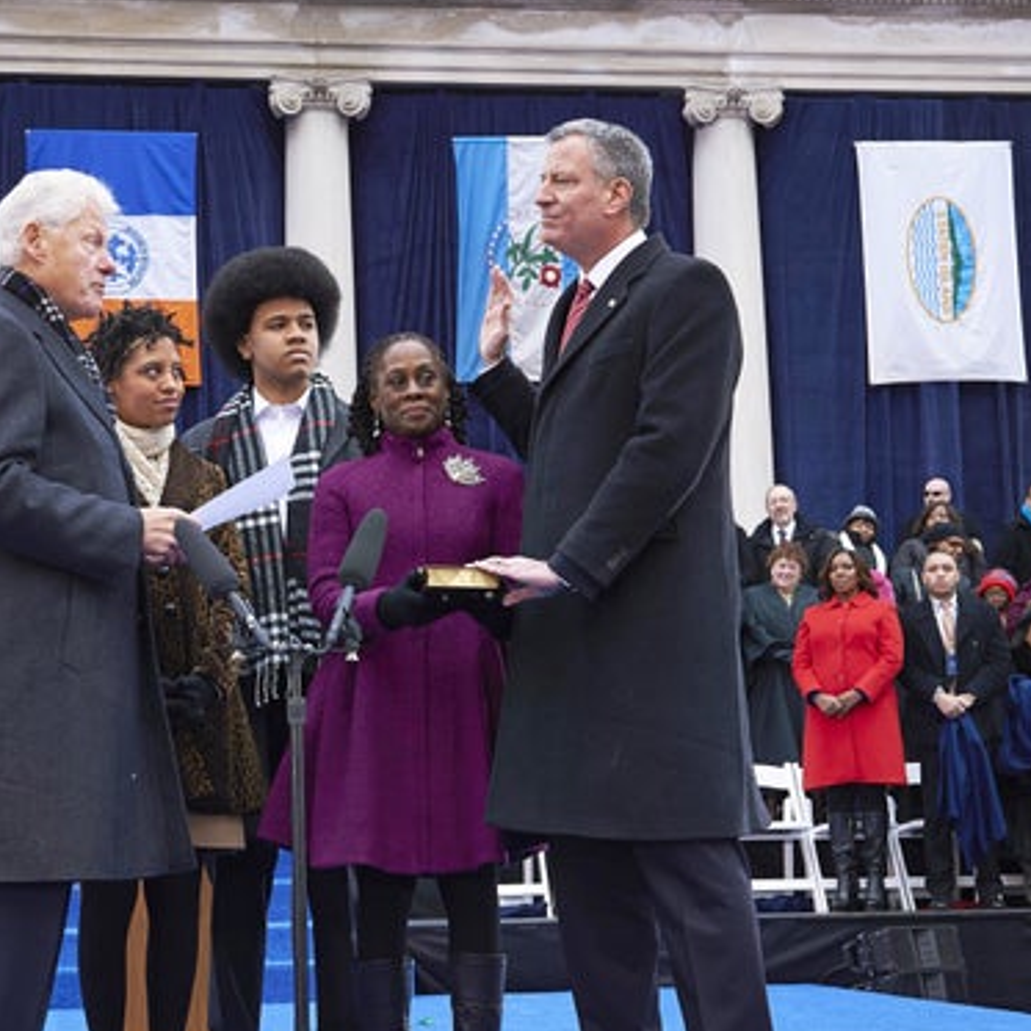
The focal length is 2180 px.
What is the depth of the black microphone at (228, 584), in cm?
409.4
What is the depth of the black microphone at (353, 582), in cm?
413.3
